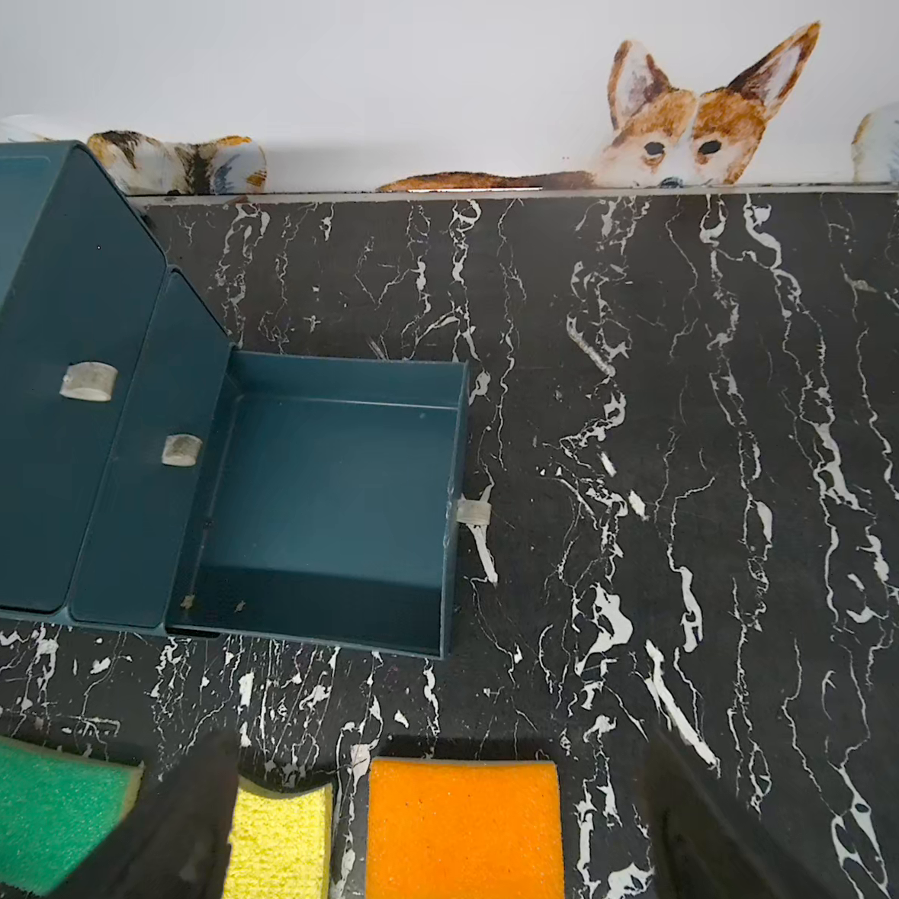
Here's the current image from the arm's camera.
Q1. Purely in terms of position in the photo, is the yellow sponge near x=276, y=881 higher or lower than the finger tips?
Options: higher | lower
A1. lower

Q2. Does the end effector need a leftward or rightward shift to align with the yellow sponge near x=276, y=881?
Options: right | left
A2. left

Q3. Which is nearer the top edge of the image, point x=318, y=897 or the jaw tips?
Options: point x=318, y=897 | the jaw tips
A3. the jaw tips

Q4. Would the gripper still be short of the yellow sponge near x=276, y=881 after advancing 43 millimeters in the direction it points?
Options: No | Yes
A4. Yes

